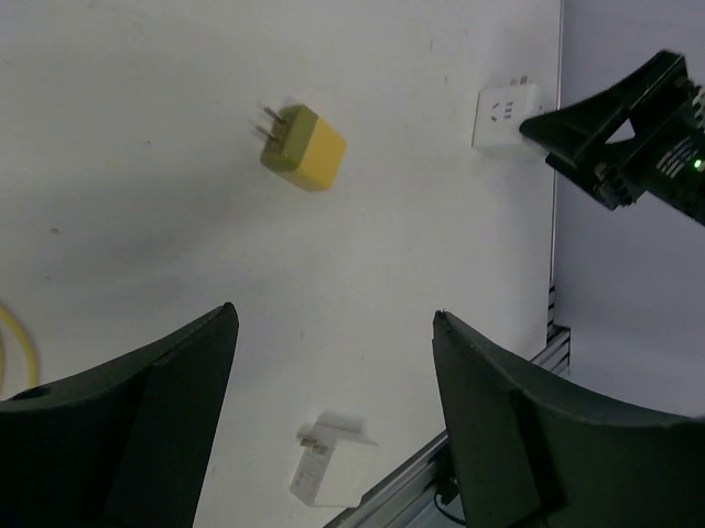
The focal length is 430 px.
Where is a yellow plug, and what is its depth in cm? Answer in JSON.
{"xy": [304, 149], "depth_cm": 27.3}
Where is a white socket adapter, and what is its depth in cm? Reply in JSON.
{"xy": [505, 107], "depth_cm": 43.0}
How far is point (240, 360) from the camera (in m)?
0.290
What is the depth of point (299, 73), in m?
0.293
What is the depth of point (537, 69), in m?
0.535
